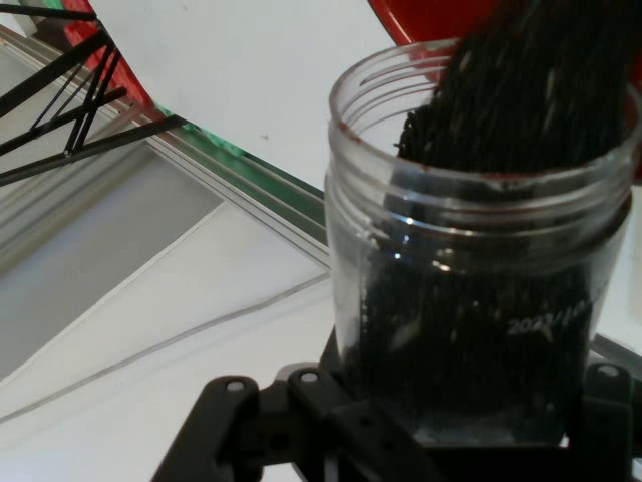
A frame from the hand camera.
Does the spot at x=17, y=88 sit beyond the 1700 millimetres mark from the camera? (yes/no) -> No
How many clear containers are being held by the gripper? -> There is one clear container.
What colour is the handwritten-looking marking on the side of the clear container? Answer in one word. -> White
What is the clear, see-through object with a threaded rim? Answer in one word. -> Jar
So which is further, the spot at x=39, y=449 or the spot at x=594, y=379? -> The spot at x=39, y=449
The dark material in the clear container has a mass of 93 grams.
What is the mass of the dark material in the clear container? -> 93 grams
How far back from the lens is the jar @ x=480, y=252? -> Approx. 110 millimetres
